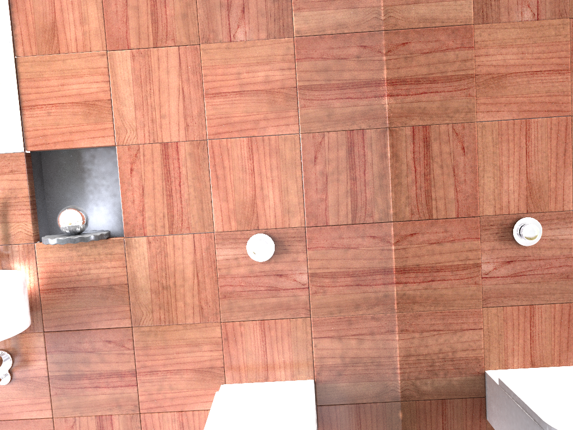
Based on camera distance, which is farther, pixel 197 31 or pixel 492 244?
pixel 197 31

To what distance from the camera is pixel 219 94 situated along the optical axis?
1673 mm

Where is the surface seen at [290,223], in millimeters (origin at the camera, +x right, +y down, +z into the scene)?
(14, 30, 1705)

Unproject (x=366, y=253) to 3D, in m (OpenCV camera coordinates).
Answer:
(0.28, 0.13, 1.70)

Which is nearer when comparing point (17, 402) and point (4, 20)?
point (4, 20)

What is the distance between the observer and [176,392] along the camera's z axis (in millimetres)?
1768

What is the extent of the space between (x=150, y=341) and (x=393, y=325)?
85 centimetres

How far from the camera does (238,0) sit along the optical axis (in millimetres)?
1647

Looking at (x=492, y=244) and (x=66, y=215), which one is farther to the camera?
(x=66, y=215)

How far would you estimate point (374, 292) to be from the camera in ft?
5.62

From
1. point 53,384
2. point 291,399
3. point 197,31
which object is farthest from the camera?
point 53,384

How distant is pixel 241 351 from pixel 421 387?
641 mm

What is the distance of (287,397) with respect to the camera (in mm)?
1565

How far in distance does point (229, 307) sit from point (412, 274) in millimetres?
654

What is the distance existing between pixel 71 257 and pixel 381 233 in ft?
3.55

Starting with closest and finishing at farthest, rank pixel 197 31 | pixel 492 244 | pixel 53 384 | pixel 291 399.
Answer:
pixel 492 244 < pixel 291 399 < pixel 197 31 < pixel 53 384

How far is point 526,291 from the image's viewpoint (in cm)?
71

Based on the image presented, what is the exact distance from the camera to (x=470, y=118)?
884 millimetres

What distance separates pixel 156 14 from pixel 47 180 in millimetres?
725

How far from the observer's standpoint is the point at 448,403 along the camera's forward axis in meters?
1.14

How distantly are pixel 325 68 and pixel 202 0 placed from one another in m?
0.47

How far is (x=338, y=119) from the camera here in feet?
5.46

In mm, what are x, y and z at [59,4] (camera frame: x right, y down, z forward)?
(-763, -707, 1666)
